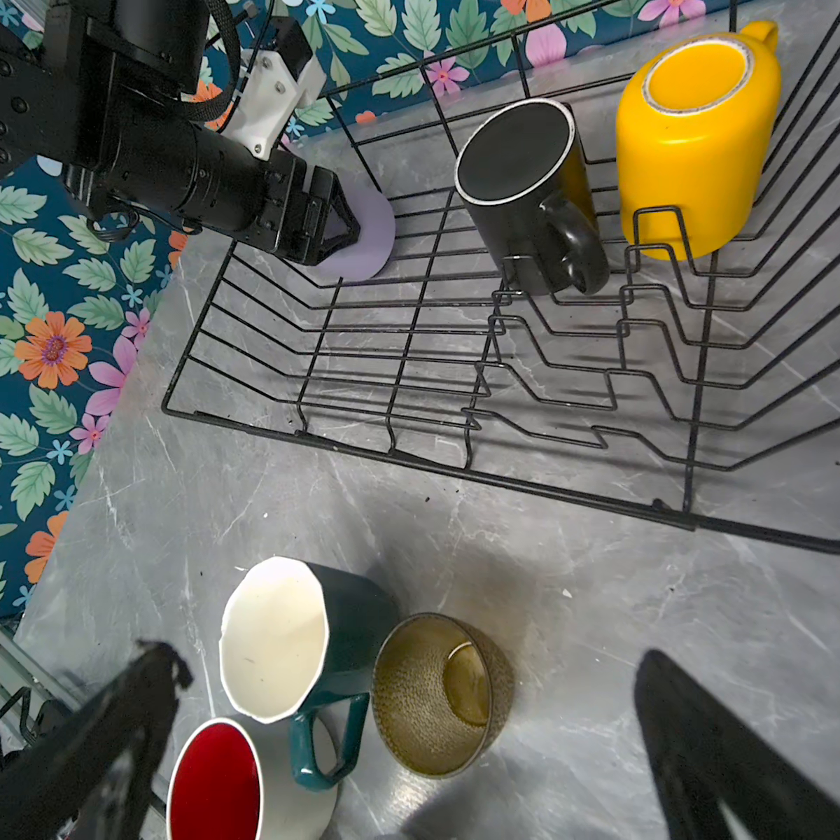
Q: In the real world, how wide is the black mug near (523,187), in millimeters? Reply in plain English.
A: About 77 mm.
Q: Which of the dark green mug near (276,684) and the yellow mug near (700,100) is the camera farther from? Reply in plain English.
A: Farther: the dark green mug
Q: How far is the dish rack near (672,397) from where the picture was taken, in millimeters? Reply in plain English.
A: Maybe 319 mm.
